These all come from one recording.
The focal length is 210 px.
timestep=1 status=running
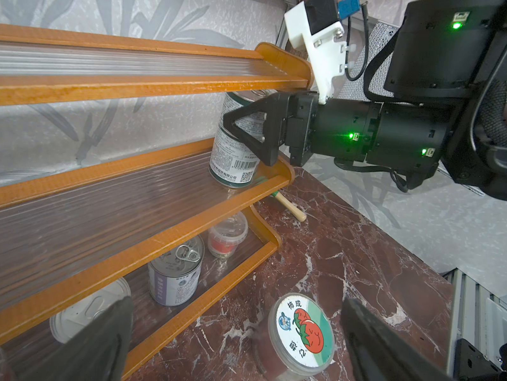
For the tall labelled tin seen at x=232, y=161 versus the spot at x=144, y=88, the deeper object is the tall labelled tin seen at x=232, y=161.
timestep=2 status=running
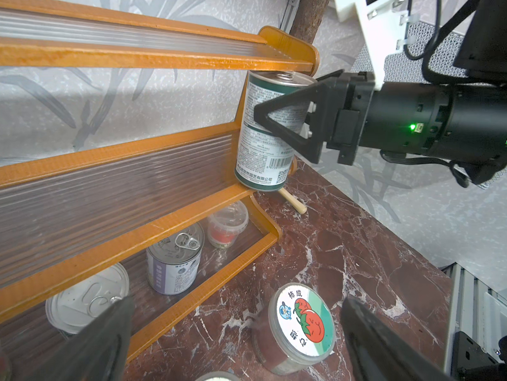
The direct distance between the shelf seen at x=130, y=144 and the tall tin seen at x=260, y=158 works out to 0.17 m.
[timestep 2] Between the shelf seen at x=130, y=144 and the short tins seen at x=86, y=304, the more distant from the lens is the shelf.
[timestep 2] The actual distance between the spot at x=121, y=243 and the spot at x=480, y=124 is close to 0.30 m.
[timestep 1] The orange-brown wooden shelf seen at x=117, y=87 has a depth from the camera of 0.13 m.
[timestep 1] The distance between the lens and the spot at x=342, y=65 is 0.23 m.
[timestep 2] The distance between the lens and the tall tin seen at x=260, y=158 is 0.25 m.
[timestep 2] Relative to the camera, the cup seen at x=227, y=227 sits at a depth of 0.33 m.
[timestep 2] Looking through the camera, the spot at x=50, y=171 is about 0.20 m away.
